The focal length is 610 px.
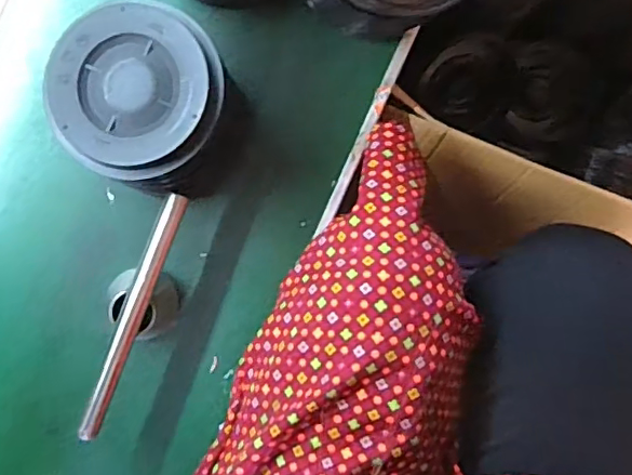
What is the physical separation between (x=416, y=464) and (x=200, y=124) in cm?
28.8

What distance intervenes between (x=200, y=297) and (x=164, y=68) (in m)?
0.212

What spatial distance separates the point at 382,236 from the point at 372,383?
0.347 feet

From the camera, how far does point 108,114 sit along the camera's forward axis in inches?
15.77

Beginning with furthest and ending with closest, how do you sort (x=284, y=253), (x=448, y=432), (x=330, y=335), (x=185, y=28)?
(x=284, y=253) > (x=448, y=432) > (x=330, y=335) > (x=185, y=28)

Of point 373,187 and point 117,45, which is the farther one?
point 373,187

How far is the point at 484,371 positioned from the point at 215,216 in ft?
0.856

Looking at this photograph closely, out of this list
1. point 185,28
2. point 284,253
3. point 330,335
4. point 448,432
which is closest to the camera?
point 185,28

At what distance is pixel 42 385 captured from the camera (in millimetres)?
529

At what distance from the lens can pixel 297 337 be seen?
455mm

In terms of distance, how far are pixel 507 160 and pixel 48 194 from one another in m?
0.422

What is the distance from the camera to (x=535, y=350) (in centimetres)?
49.2

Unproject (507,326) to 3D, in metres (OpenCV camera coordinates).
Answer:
(0.154, 0.071, 0.505)

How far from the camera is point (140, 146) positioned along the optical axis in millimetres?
398

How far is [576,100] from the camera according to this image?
827mm

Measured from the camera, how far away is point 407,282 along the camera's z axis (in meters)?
0.436

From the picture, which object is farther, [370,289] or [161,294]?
[161,294]

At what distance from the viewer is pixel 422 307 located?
436 mm

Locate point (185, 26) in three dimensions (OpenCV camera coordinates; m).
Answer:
(-0.088, -0.141, 0.396)

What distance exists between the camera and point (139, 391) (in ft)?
1.744

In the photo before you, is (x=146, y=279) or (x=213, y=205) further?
(x=213, y=205)

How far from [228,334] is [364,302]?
16.0 cm

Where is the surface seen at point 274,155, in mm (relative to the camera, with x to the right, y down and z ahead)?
(-37, -73, 536)
